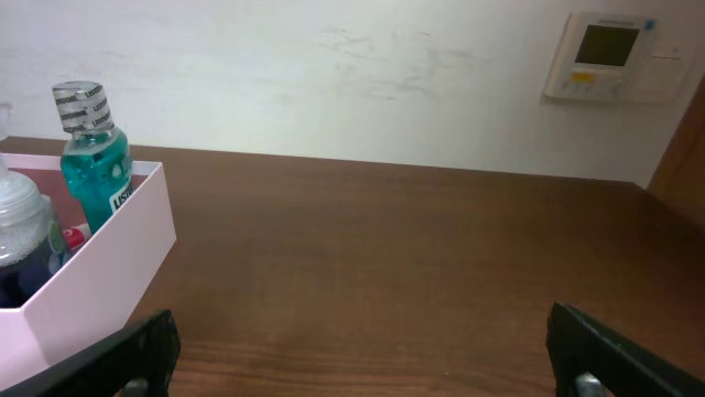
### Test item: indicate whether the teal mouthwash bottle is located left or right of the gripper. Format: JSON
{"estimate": "left"}

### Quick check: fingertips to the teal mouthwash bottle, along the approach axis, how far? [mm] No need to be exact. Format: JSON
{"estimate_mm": 180}

